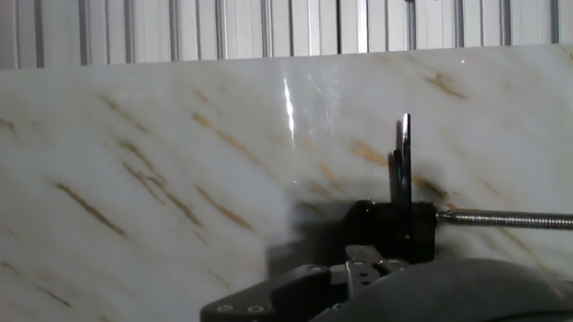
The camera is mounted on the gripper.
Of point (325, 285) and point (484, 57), point (484, 57) is lower.
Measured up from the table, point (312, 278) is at 26.7 cm.
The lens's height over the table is 39.5 cm.
